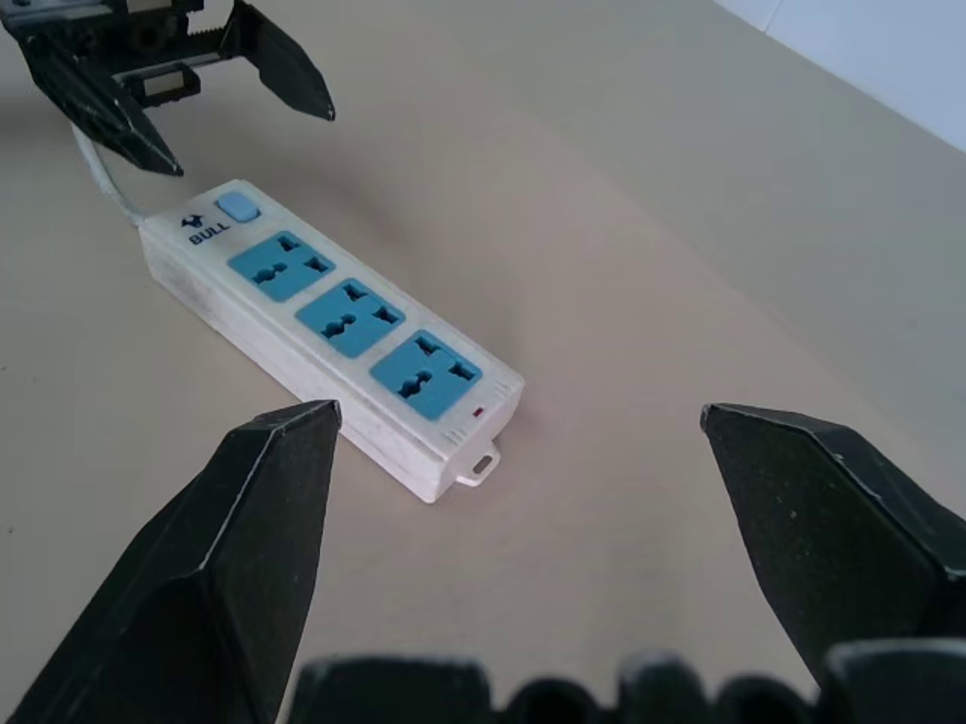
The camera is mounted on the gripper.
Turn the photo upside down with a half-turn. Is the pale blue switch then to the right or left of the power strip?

right

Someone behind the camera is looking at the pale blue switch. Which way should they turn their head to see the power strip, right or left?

right

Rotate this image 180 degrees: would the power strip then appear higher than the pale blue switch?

yes

